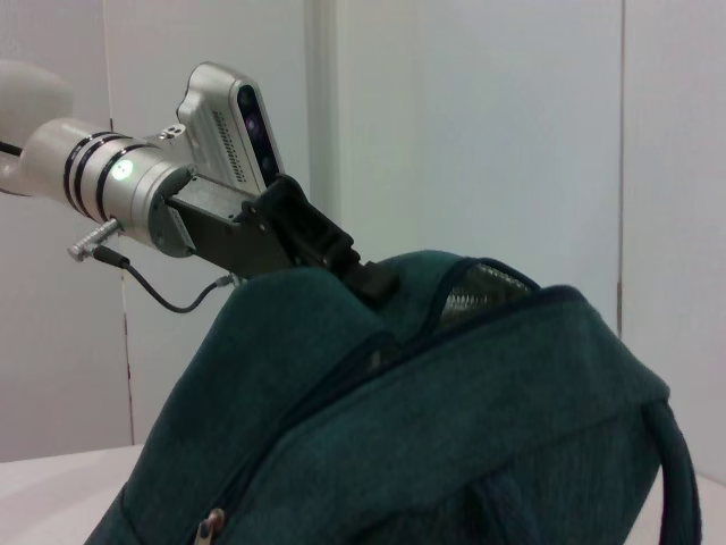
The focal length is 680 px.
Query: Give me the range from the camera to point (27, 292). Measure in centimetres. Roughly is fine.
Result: 137
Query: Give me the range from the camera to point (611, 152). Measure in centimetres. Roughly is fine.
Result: 58
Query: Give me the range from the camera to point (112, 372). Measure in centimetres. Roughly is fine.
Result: 142
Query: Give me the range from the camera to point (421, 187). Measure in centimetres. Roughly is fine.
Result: 87
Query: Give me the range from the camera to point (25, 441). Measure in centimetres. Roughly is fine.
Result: 142
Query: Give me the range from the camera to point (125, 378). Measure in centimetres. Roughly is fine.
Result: 142
